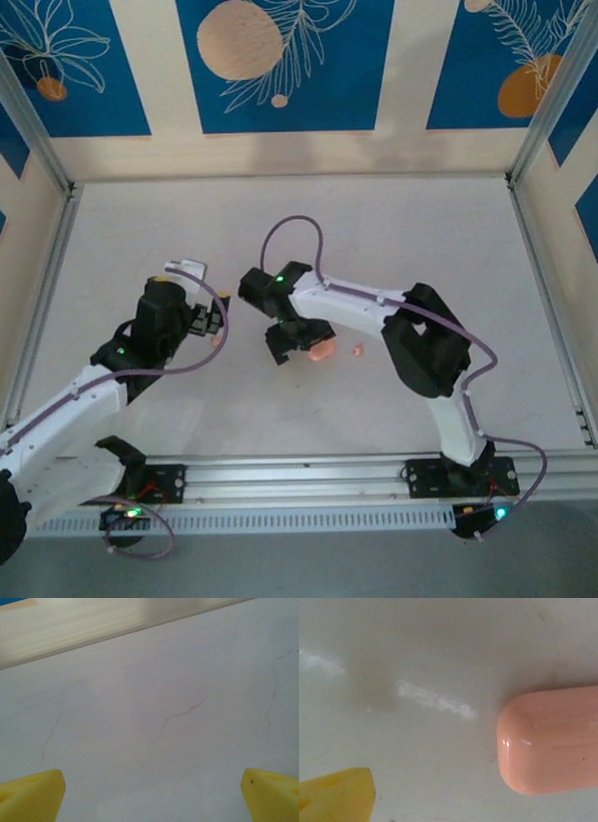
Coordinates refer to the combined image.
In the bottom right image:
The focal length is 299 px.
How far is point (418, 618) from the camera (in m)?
0.10
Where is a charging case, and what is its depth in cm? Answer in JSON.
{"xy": [574, 737], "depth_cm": 10.8}
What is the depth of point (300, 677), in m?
0.10
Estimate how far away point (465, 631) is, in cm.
10.5
